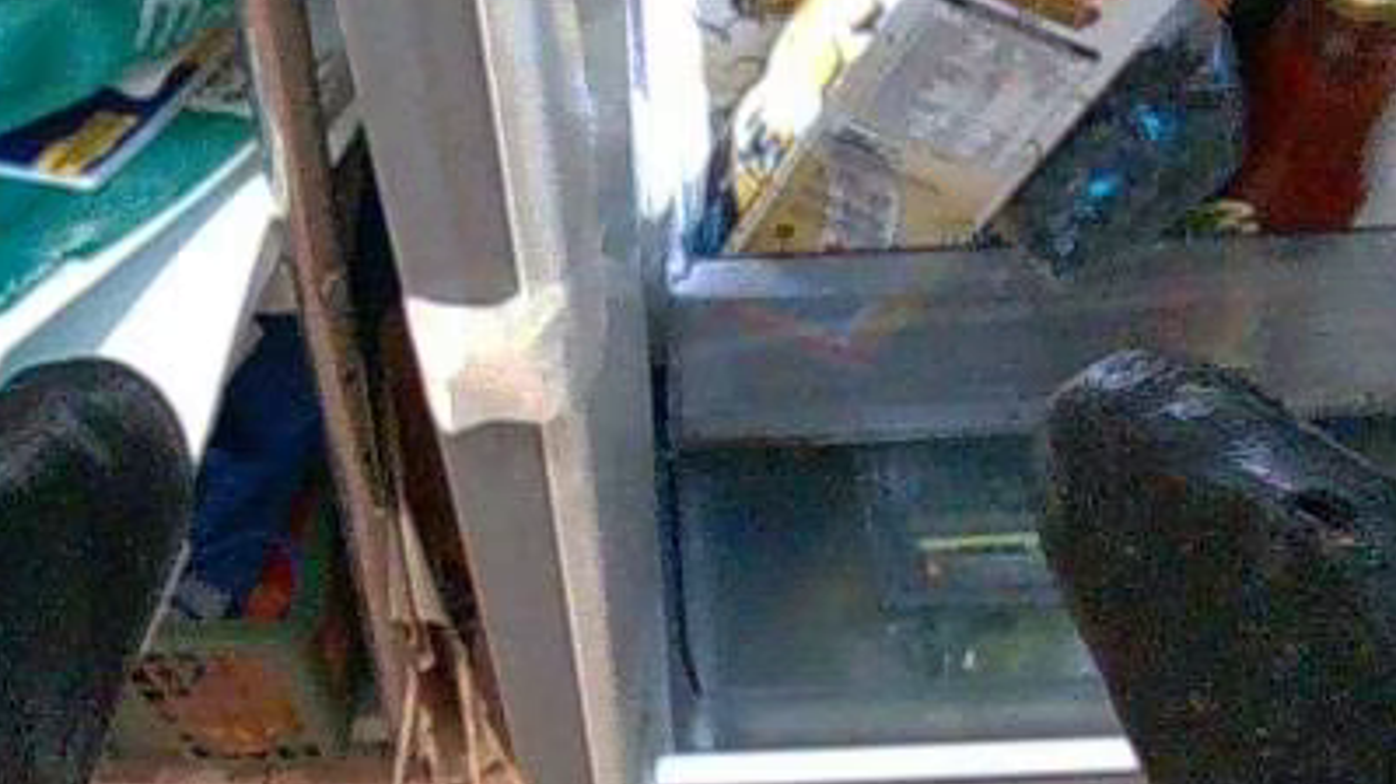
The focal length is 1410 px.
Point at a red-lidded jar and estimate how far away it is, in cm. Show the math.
Position in the image: (1366, 5)
Opposite edges: (1259, 47), (1388, 101)
Apparent span = sqrt((1388 - 1259)**2 + (101 - 47)**2) = 140 px
Real span ~ 4.0 cm
Depth = focal length * real span / apparent span = 1410 * 4.0 / 140 = 40.3 cm
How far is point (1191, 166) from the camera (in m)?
0.418
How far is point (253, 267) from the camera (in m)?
0.508
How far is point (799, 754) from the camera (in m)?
0.470
